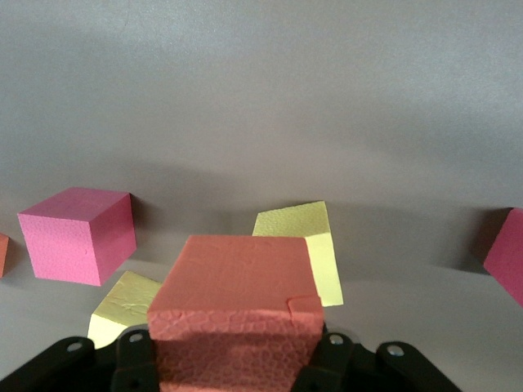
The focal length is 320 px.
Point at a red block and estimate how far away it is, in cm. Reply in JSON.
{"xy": [234, 314], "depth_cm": 10.4}
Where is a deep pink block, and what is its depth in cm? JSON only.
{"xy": [78, 232], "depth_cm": 24.0}
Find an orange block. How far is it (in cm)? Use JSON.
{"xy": [4, 238], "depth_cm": 32.2}
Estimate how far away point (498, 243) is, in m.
0.267
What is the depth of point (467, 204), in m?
0.262
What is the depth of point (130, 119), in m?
0.263
